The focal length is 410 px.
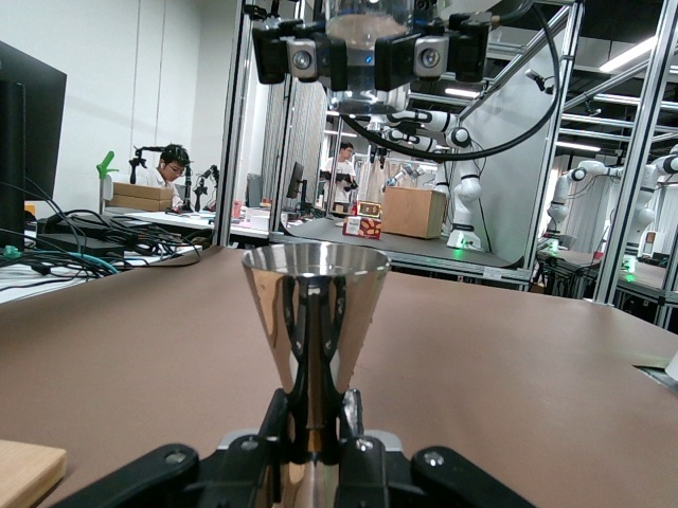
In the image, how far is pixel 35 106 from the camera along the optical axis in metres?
0.90

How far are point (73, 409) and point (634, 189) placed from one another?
1.35 metres

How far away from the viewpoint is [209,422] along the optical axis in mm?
346

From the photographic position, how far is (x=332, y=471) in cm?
12.5

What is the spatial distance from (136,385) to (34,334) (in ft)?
0.60

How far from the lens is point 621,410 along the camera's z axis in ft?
1.60

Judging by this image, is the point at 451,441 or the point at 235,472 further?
the point at 451,441

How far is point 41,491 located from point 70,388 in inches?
5.55

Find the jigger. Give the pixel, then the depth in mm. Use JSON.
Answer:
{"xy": [315, 312], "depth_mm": 107}

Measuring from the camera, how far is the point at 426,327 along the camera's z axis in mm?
721

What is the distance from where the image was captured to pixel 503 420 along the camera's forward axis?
42.2 cm

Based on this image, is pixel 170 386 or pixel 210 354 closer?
pixel 170 386

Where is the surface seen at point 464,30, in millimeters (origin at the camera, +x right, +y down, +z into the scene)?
(83, -154, 275)

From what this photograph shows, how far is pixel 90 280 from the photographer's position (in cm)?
72.1

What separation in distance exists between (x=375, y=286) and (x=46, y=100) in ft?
3.73

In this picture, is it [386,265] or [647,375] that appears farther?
[647,375]

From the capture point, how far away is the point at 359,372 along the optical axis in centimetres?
49.3

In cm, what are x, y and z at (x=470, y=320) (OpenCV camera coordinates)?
(25.6, 12.3, 81.6)
